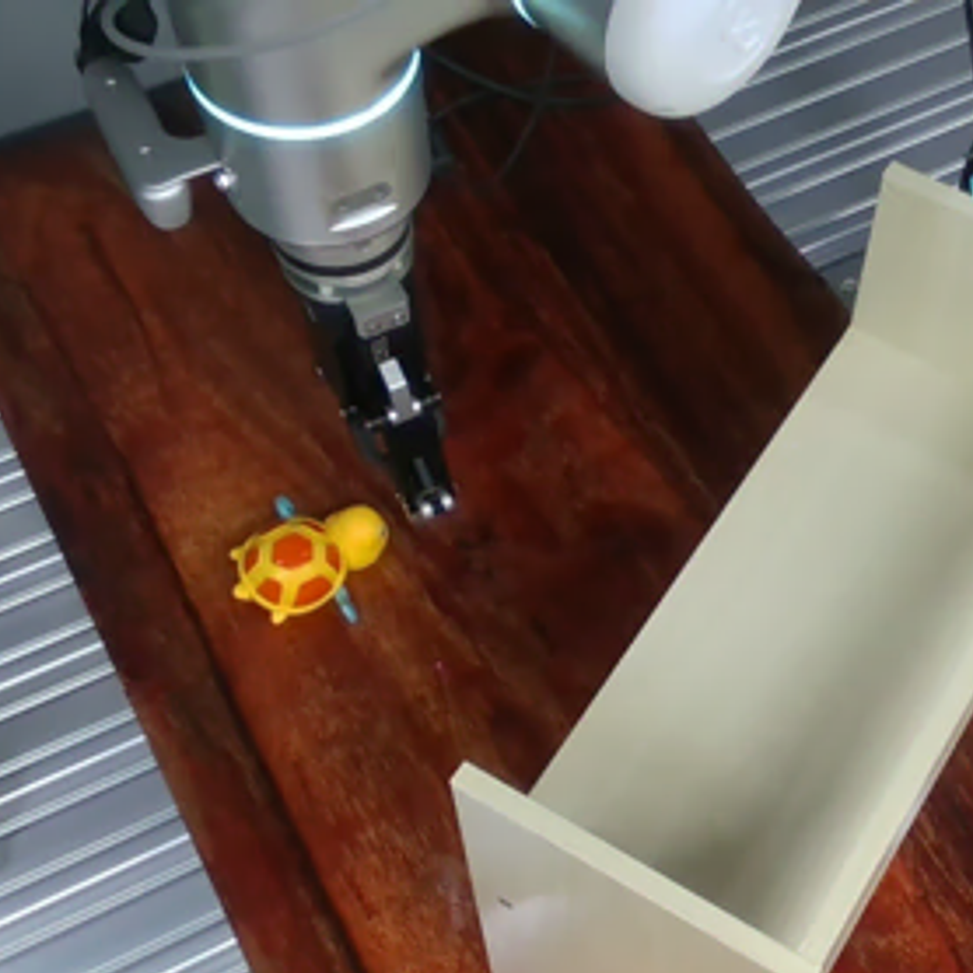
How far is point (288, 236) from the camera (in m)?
0.735
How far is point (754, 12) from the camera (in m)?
0.633
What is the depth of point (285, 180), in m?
0.701
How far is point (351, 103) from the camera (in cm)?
67.1
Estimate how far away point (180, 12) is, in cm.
63.8
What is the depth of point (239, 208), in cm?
73.7
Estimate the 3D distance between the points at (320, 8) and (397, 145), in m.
0.093
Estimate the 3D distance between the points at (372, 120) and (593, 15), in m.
0.119
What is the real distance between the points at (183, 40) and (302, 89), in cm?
5.4
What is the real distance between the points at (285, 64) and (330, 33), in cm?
2.3
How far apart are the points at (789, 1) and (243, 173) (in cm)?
24.8
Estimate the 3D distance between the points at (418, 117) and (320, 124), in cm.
6.2
